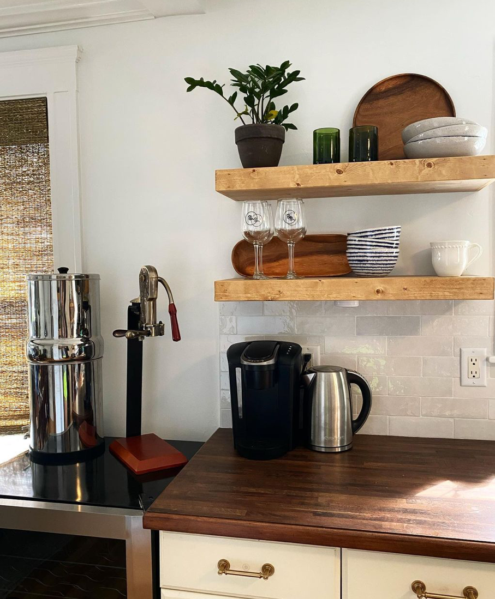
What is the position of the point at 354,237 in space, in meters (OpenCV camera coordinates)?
(0.32, -0.19, 1.59)

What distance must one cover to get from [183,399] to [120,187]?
823mm

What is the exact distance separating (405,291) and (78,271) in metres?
1.19

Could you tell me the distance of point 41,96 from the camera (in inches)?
79.0

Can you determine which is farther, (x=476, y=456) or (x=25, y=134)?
(x=25, y=134)

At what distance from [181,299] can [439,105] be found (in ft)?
3.55

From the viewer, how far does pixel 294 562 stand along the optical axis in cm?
121

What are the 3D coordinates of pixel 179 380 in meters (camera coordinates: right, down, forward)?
(-0.25, 0.30, 1.95)

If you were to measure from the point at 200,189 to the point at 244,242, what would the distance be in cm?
26

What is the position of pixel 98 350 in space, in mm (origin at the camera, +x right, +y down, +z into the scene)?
(-500, 172, 1768)

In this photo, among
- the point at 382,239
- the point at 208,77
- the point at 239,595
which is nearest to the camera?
the point at 239,595

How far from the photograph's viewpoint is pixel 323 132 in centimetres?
162

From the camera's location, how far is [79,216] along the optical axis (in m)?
1.99

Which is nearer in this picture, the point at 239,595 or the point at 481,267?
the point at 239,595

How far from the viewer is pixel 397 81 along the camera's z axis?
171cm

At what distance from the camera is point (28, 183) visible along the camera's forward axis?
6.72ft

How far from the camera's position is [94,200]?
198 centimetres

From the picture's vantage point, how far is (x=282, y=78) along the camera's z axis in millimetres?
1767

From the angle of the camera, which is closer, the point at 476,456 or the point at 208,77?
the point at 476,456

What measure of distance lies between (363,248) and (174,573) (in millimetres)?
1014

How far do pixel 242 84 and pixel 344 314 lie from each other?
0.82 m

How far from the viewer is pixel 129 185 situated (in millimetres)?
1952

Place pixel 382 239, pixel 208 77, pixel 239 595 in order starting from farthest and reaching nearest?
pixel 208 77 > pixel 382 239 > pixel 239 595
